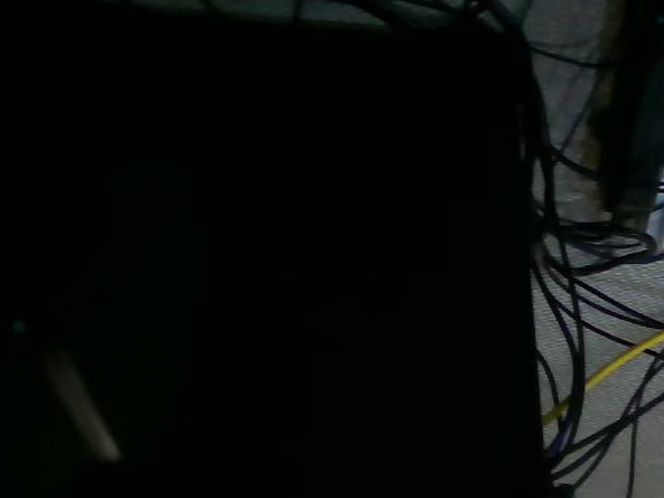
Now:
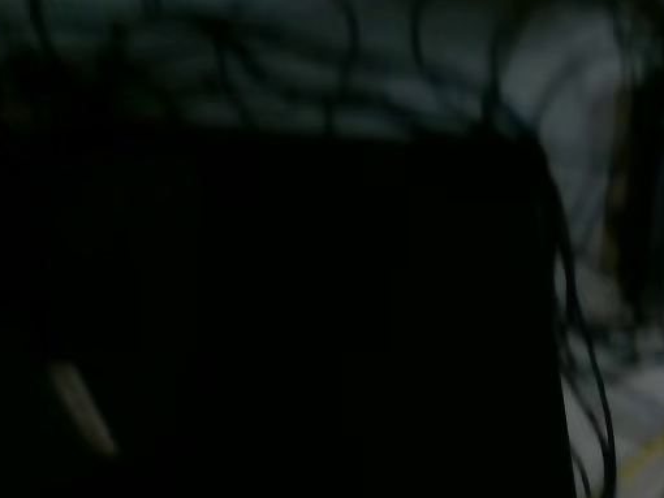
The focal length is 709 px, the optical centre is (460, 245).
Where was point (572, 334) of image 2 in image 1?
[546, 235]
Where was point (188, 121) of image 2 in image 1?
[144, 3]
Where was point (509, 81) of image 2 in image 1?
out of view
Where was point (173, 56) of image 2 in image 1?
out of view
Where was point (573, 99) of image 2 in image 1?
out of view
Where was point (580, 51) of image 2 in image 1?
out of view
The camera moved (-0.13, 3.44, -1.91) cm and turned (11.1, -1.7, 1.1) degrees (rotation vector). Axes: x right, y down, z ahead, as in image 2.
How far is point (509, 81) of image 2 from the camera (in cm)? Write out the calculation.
In image 1: out of view, so can't triangulate
Estimated depth ≈ 64.1 cm
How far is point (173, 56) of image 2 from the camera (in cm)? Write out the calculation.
In image 1: out of view, so can't triangulate
Estimated depth ≈ 65.5 cm
